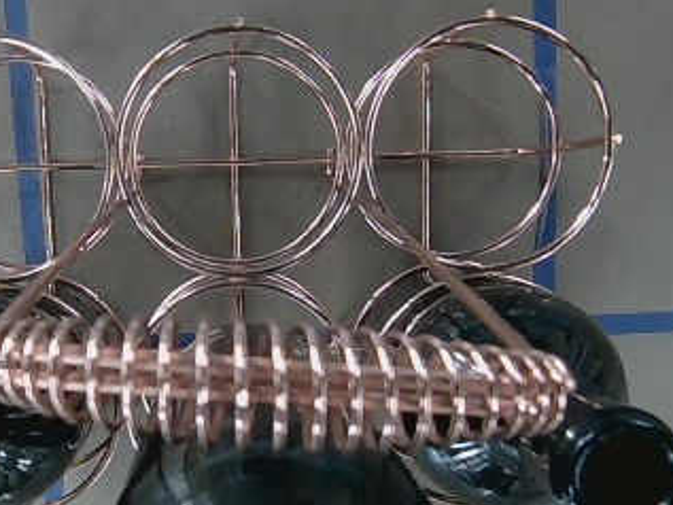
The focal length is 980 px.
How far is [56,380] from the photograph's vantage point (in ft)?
0.46

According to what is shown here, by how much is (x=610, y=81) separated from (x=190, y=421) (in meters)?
0.37

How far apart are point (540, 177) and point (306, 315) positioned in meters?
0.13

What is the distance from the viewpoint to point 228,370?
14.7 cm

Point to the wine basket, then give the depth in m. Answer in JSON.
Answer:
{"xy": [234, 166], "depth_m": 0.458}

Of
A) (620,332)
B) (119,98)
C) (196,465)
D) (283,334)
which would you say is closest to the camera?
(283,334)

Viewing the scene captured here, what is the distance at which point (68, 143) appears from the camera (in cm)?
45.1

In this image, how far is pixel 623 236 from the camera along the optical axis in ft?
1.57

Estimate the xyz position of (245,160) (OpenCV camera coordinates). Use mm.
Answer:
(-42, -43, 457)

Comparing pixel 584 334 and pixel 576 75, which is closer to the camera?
pixel 584 334

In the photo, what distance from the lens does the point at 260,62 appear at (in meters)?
0.46

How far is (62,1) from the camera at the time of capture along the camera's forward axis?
1.466 ft

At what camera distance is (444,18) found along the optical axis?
0.46 m

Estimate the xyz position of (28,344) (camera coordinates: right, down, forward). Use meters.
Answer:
(-0.046, 0.014, 0.143)

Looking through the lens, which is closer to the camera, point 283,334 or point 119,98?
point 283,334

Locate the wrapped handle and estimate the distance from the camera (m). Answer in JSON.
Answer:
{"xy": [266, 385], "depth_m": 0.147}

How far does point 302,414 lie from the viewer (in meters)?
0.15

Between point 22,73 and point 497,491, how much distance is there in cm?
28.6

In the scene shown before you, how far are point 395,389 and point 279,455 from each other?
44 millimetres
